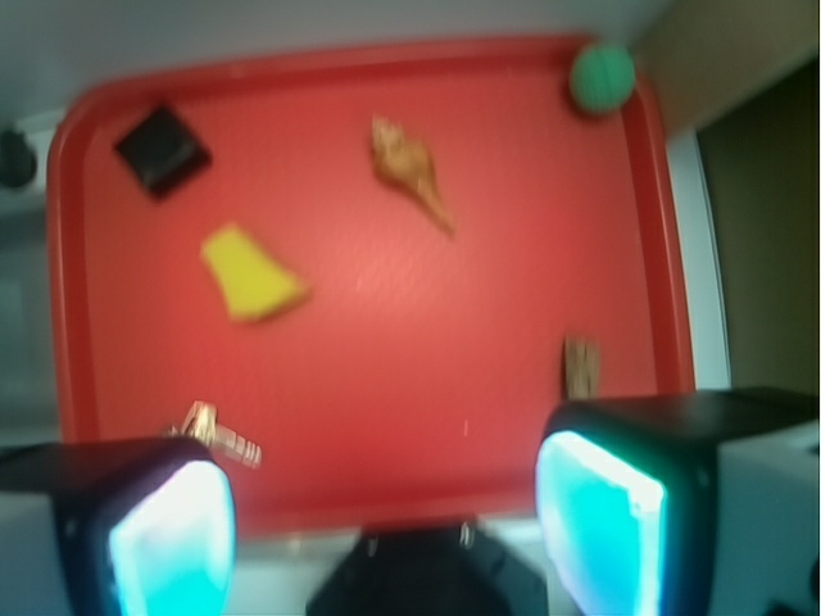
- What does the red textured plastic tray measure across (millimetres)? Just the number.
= 415
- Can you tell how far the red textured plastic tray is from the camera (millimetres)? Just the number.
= 277
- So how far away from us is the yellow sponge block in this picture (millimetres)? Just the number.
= 258
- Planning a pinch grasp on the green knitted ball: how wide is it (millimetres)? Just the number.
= 41
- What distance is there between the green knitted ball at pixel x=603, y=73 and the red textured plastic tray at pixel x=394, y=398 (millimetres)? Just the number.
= 246
